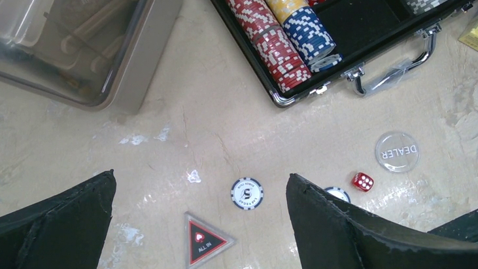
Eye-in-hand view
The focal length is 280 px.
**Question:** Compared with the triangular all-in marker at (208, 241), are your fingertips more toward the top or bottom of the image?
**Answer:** top

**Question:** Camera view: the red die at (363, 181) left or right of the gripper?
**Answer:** right

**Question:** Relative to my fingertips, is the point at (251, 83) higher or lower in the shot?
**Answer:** higher

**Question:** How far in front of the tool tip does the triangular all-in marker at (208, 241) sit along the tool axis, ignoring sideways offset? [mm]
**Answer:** 48 millimeters

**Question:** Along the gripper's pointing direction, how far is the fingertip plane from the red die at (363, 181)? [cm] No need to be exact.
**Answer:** 9 centimeters

